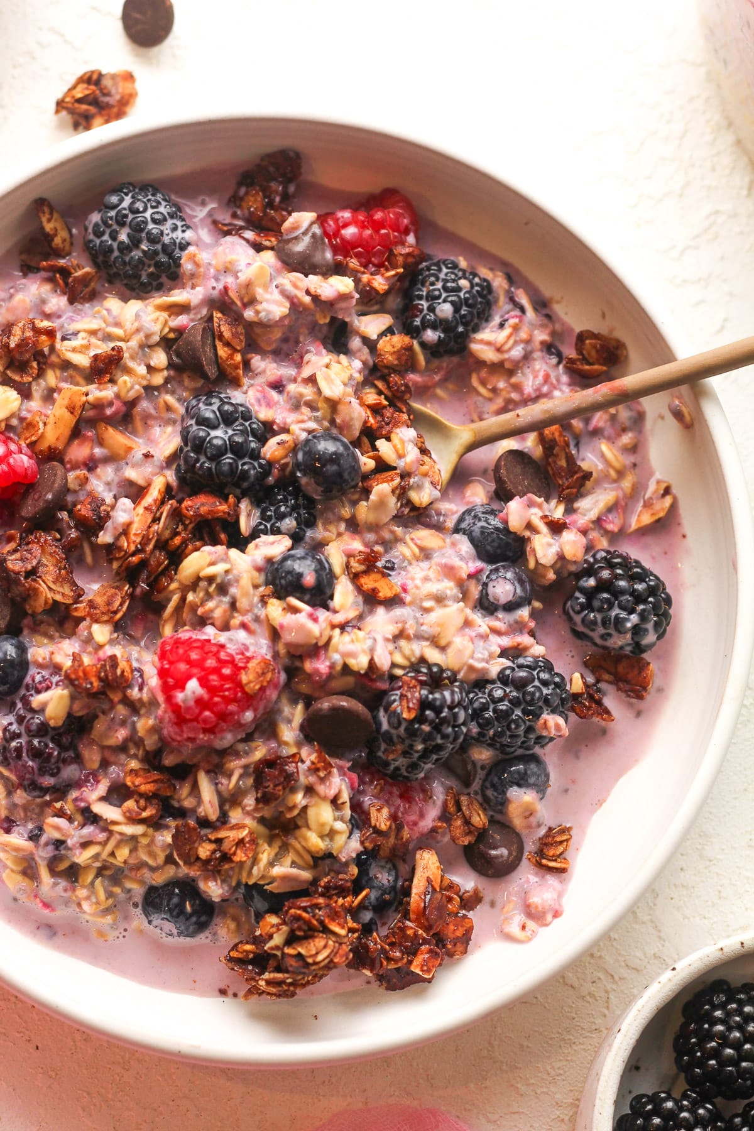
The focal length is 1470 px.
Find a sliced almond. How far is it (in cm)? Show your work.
Pixel: (60, 422)
Edge pixels: (43, 458), (77, 388)
Apparent size = sqrt((77 - 43)^2 + (458 - 388)^2) = 78 px
True size ≈ 1.5 cm
Distance = focal length * true size / apparent size = 1470 * 1.5 / 78 = 28.3 cm
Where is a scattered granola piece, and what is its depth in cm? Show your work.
Pixel: (98, 100)
Edge pixels: (58, 113), (134, 81)
Apparent size = sqrt((134 - 58)^2 + (113 - 81)^2) = 82 px
True size ≈ 1.8 cm
Distance = focal length * true size / apparent size = 1470 * 1.8 / 82 = 32.3 cm
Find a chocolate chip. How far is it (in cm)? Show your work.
Pixel: (339, 724)
Edge pixels: (304, 716), (373, 733)
Apparent size = sqrt((373 - 304)^2 + (733 - 716)^2) = 71 px
True size ≈ 1.3 cm
Distance = focal length * true size / apparent size = 1470 * 1.3 / 71 = 26.9 cm
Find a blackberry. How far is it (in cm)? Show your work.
Pixel: (420, 722)
Edge pixels: (387, 776), (449, 671)
Apparent size = sqrt((449 - 387)^2 + (776 - 671)^2) = 122 px
True size ≈ 2.2 cm
Distance = focal length * true size / apparent size = 1470 * 2.2 / 122 = 26.5 cm
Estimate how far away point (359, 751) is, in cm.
28.2
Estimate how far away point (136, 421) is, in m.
0.286
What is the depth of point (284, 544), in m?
0.277
